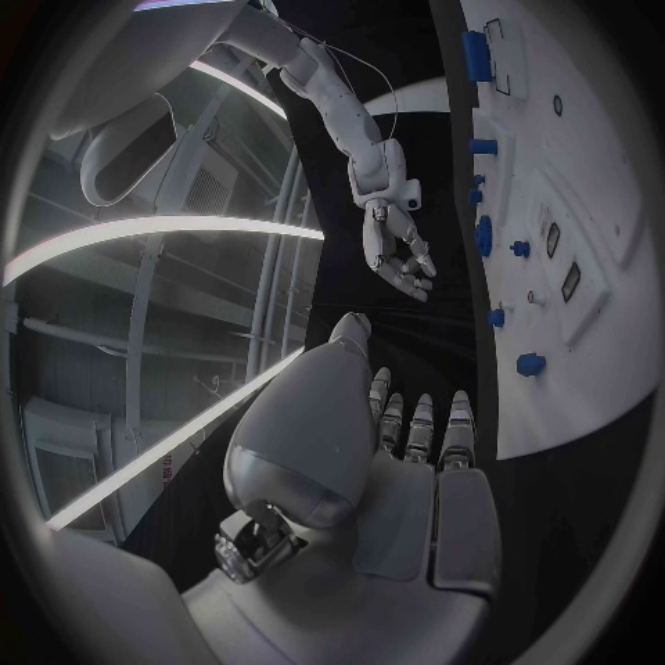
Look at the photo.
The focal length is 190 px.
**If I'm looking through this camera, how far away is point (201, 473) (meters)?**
0.73 m.

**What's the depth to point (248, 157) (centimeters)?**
227 cm.

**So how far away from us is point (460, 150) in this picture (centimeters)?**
35 cm.

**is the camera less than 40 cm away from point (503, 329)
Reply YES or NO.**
YES.

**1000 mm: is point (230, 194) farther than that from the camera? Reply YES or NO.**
YES.

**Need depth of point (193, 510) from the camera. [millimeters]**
592 mm.

